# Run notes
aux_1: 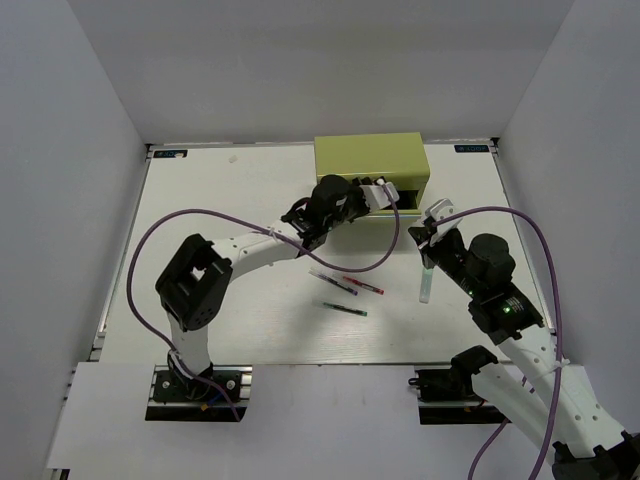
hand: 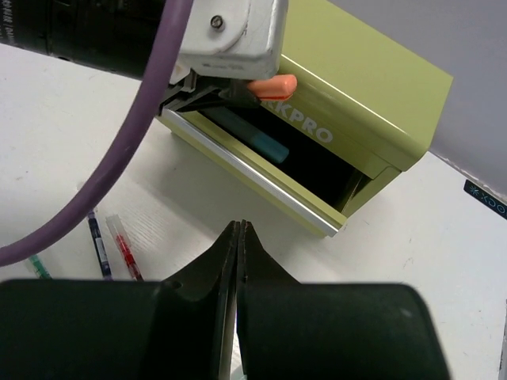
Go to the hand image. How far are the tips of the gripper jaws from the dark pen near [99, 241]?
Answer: 278mm
